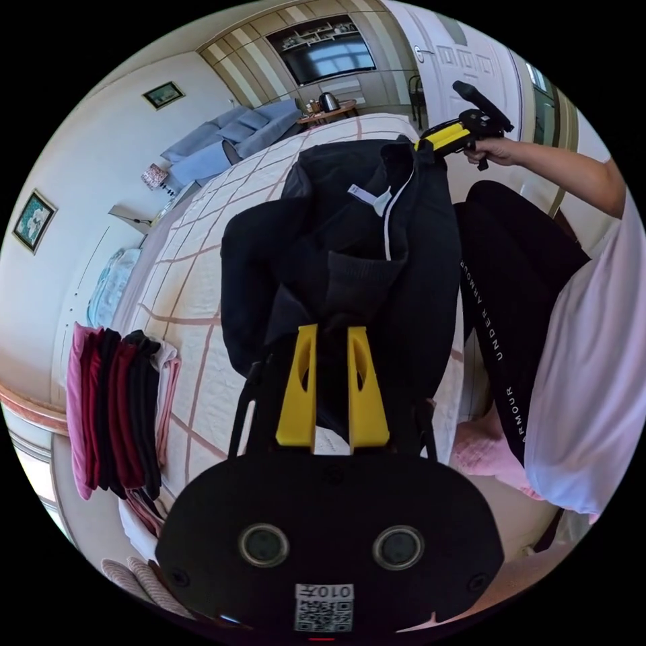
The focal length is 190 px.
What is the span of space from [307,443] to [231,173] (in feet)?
3.46

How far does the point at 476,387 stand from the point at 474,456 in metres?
0.41

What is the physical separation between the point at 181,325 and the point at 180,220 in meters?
0.75

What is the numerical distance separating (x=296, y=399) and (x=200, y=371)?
28.4 centimetres

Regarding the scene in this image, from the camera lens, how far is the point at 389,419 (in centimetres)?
6.7

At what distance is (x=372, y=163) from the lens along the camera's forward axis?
0.933 ft

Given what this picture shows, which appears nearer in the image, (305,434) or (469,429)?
(305,434)

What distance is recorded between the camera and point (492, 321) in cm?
23.7

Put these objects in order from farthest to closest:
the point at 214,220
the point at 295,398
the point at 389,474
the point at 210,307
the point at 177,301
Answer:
the point at 214,220
the point at 177,301
the point at 210,307
the point at 295,398
the point at 389,474

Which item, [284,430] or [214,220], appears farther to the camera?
[214,220]

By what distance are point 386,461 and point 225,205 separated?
712 mm

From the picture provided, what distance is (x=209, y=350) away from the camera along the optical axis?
277 millimetres

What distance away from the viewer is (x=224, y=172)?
0.70m

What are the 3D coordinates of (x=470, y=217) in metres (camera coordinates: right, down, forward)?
(0.286, -0.223, 0.266)

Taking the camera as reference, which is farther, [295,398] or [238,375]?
[238,375]

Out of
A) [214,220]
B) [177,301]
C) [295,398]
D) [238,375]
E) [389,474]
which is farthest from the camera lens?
[214,220]

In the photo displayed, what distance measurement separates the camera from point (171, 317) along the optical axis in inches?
14.75

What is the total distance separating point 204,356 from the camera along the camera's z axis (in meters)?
0.28

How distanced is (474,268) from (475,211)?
13.0cm

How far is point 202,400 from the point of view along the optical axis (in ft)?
0.83

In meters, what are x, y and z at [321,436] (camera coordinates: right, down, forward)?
(-0.004, 0.112, 0.180)

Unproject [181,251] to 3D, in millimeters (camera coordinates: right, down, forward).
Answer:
(-501, -271, 506)

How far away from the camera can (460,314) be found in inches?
8.66
